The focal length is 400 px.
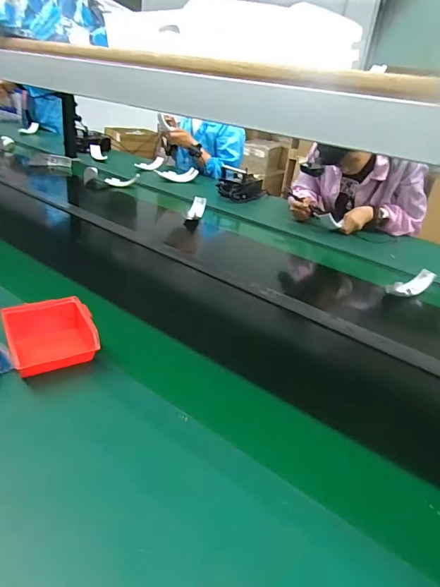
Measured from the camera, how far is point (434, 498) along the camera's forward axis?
51.5 cm

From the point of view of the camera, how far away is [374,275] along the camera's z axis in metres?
1.468

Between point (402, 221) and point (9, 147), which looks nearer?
point (402, 221)

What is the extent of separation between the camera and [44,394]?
1.948 feet

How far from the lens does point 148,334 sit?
0.761m

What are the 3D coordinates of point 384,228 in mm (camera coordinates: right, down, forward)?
(604, -237, 1480)

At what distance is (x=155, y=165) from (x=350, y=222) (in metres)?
1.098

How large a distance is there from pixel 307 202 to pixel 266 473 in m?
1.181

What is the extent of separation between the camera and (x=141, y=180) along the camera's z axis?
68.60 inches

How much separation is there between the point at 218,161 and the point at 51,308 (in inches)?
59.57

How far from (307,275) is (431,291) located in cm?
62.1

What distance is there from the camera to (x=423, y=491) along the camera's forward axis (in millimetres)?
523

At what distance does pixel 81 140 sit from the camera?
7.018 feet

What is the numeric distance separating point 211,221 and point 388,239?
71.9 centimetres

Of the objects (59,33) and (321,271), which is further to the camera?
(321,271)

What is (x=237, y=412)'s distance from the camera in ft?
2.150

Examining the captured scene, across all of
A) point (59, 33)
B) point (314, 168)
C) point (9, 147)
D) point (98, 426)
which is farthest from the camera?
point (9, 147)

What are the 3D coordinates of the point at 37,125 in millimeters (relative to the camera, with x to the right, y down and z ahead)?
(-1138, -1050, 2518)

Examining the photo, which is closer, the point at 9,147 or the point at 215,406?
the point at 215,406

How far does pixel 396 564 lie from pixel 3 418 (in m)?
0.496

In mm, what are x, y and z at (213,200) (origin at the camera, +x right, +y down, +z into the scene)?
(-27, -379, 1637)

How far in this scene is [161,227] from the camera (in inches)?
90.52

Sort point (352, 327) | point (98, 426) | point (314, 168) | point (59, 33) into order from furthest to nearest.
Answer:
point (314, 168), point (352, 327), point (59, 33), point (98, 426)
